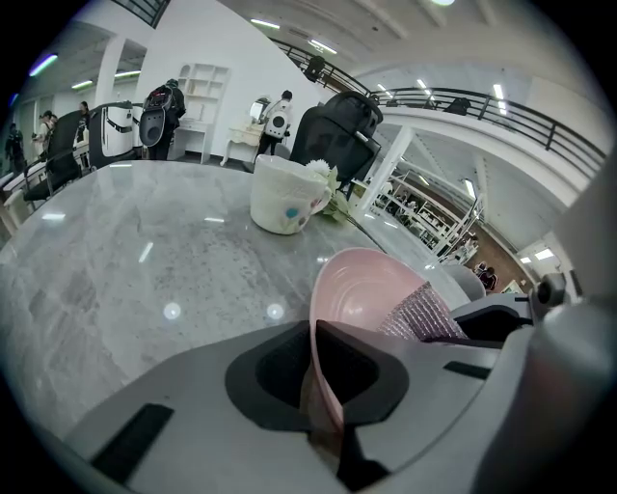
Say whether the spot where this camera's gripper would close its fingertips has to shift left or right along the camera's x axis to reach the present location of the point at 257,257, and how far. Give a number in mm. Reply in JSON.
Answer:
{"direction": "left", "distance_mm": 68}

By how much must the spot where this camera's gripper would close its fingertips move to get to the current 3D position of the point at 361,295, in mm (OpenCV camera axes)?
(52, 2, 56)

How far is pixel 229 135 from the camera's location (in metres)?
2.14

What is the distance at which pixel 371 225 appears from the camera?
0.43m

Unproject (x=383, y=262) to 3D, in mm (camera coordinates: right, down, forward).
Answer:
(106, 19, 201)

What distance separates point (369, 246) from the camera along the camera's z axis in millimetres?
300

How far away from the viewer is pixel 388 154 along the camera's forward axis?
263.7 cm

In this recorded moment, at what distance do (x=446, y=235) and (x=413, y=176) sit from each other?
223.1cm

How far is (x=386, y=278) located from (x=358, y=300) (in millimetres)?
71

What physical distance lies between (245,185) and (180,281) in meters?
0.26

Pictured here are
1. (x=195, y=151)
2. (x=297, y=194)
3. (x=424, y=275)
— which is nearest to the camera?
(x=297, y=194)

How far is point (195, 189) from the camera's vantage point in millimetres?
208

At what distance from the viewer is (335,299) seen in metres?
0.14

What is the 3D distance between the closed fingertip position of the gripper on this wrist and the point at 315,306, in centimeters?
0.9

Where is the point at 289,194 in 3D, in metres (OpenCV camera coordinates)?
(-0.025, -0.064, 0.162)

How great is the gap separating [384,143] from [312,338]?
5572 mm

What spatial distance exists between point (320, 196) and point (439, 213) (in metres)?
3.54

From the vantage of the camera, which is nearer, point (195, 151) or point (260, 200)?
point (260, 200)

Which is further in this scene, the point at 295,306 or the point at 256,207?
the point at 256,207

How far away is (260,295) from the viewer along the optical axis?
0.13m

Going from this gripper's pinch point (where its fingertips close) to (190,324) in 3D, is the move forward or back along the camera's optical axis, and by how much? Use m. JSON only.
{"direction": "back", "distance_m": 0.028}

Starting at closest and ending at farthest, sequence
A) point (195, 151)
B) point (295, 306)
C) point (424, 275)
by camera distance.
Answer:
point (295, 306)
point (424, 275)
point (195, 151)

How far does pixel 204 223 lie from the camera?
16.2cm

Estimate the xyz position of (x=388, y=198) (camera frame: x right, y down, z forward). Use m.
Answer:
(1.812, -1.202, 3.055)

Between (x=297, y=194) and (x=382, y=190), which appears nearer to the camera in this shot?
(x=297, y=194)

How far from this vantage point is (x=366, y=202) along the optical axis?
3226 millimetres

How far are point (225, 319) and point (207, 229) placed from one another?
0.12m
